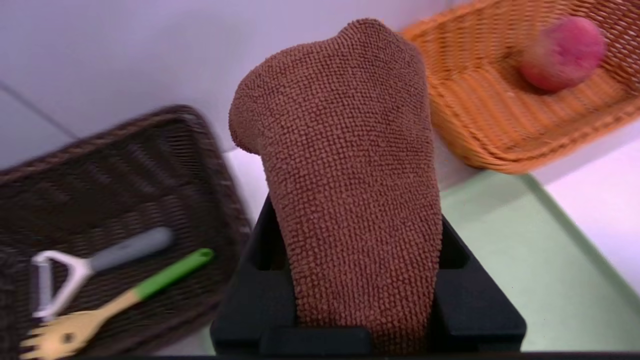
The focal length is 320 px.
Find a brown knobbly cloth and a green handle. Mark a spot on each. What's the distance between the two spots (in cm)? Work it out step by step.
Brown knobbly cloth: at (344, 164), depth ≈ 7.3 cm
Green handle: at (125, 299), depth ≈ 31.5 cm
Difference in the image plane ≈ 23.1 cm
Depth difference = 31.5 - 7.3 = 24.2 cm
Total distance = sqrt(difference in the image plane^2 + depth difference^2) = sqrt(23.1^2 + 24.2^2) = 33.5 cm
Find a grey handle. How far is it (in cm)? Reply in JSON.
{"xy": [100, 260], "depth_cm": 33.3}
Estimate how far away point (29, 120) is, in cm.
25.8
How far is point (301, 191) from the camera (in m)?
0.07
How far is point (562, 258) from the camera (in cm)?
32.1
